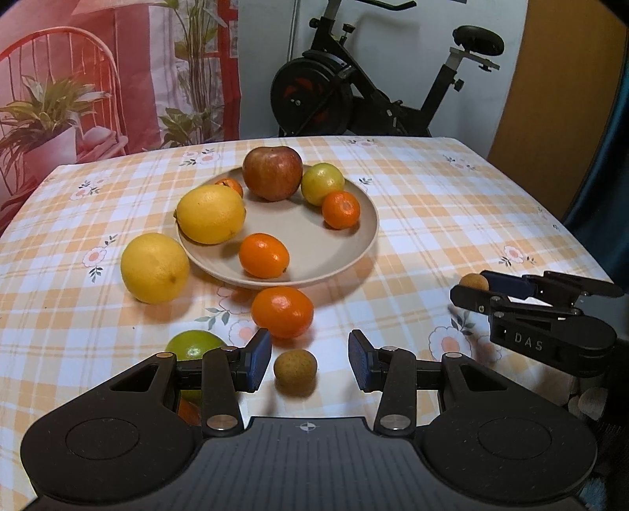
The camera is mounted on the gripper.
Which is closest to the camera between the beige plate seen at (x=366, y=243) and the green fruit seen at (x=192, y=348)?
the green fruit
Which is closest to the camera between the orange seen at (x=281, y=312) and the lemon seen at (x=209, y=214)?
the orange
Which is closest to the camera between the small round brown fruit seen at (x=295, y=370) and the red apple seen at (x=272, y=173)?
the small round brown fruit
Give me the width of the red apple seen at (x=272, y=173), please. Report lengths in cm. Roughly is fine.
6 centimeters
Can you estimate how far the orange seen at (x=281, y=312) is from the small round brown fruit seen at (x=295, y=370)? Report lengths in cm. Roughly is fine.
4 centimeters
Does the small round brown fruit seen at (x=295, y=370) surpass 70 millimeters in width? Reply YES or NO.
NO
